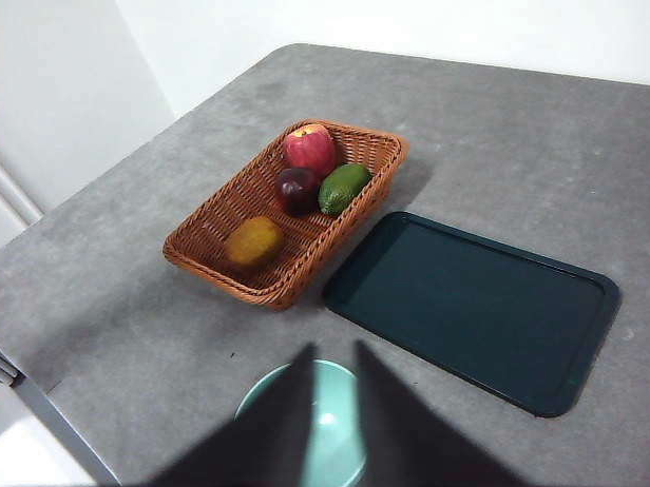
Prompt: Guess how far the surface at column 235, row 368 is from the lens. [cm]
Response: 50.0 centimetres.

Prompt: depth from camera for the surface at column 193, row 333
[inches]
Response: 21.5 inches.

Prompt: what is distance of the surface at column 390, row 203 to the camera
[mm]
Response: 618 millimetres.

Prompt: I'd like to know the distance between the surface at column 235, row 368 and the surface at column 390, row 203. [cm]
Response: 28.2 centimetres.

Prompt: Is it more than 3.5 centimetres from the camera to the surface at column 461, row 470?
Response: Yes.

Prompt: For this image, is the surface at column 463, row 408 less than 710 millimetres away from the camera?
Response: Yes.

